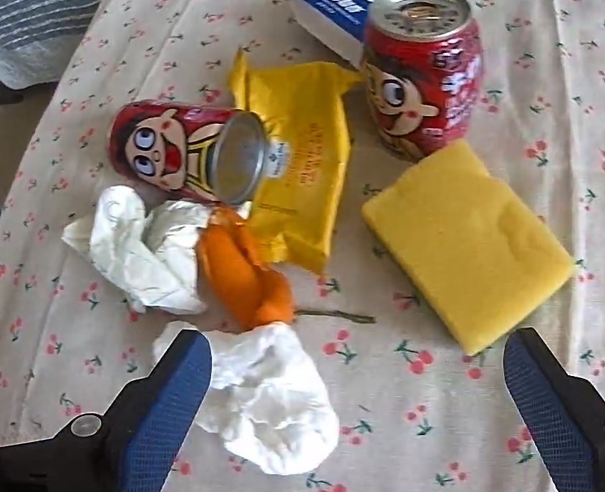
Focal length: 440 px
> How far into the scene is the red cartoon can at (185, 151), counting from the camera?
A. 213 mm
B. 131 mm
A. 213 mm
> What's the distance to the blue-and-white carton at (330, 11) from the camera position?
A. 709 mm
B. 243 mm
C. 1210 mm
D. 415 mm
B. 243 mm
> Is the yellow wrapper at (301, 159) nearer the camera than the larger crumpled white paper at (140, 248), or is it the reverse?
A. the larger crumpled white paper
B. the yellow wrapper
A. the larger crumpled white paper
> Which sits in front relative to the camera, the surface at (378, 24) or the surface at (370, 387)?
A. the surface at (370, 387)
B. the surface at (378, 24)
B. the surface at (378, 24)
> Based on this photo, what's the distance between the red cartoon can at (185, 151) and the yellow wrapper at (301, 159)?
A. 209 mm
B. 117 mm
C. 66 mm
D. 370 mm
C. 66 mm
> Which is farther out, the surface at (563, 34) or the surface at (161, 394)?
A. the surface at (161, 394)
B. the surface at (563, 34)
B. the surface at (563, 34)
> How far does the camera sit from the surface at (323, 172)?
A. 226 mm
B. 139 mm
A. 226 mm
